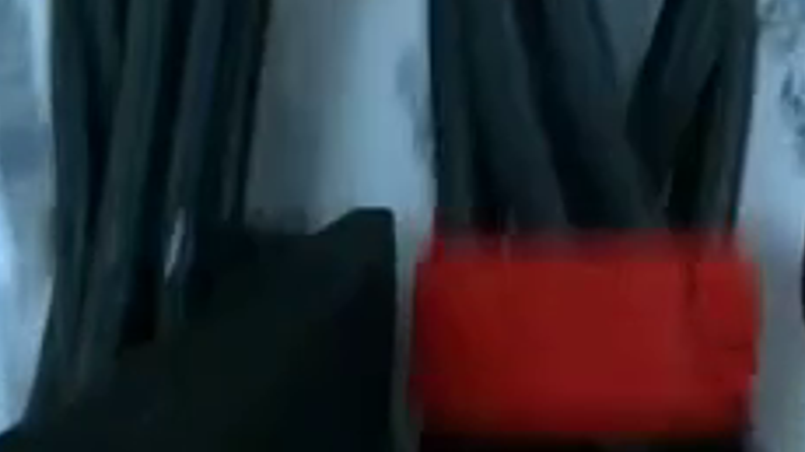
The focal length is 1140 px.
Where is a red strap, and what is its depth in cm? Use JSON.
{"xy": [582, 331], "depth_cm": 9.2}
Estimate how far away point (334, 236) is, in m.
0.097
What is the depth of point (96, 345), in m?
0.096
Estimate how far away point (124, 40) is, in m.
0.102
